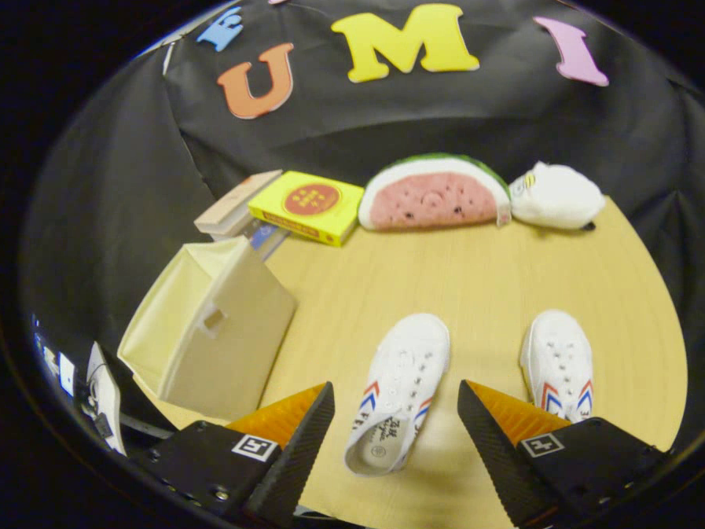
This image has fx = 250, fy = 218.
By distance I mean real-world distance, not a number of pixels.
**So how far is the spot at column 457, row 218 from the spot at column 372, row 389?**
379 mm.

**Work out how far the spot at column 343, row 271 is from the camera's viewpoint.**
474 mm.

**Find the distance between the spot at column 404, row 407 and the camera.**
207 mm.

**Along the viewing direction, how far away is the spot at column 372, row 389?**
238 mm.

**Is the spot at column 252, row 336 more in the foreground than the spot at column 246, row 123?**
Yes.

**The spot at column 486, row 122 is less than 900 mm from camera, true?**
Yes.

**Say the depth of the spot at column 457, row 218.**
450 mm.

